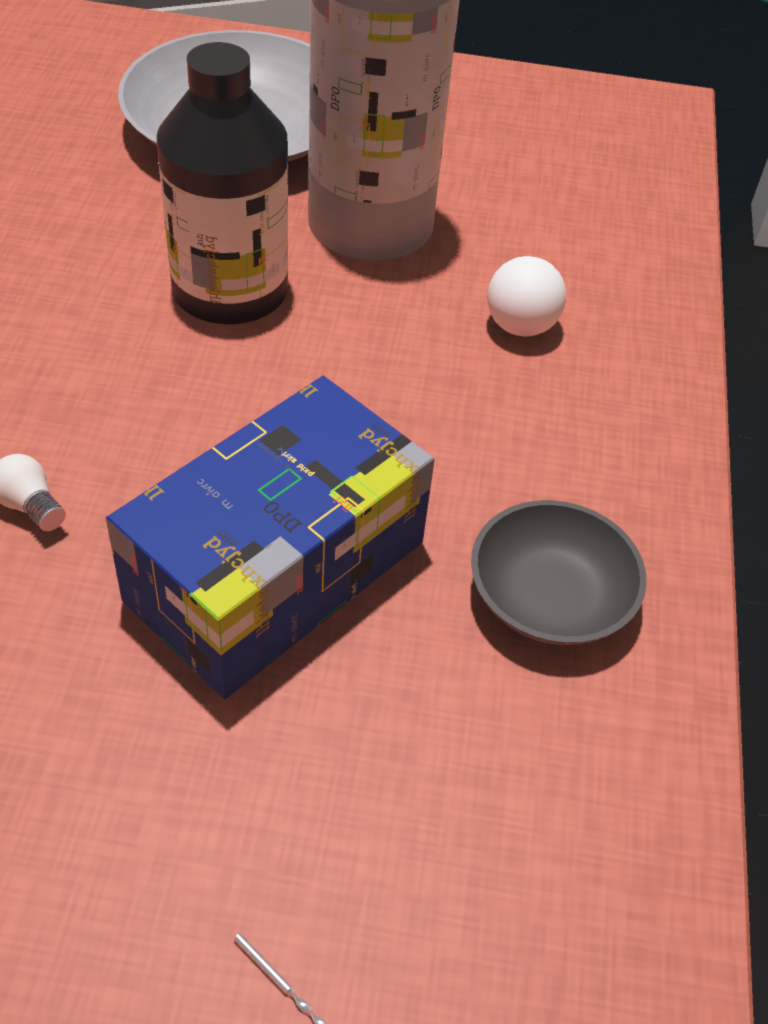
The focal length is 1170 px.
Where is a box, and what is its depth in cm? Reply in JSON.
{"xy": [270, 532], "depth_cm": 47.4}
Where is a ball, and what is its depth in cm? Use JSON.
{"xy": [526, 296], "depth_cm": 61.7}
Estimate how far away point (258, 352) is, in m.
0.629
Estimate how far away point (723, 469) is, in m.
0.595
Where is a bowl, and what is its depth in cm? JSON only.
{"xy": [558, 572], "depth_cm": 54.2}
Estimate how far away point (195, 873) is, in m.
0.445
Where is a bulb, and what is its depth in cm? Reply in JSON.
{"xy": [29, 491], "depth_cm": 53.2}
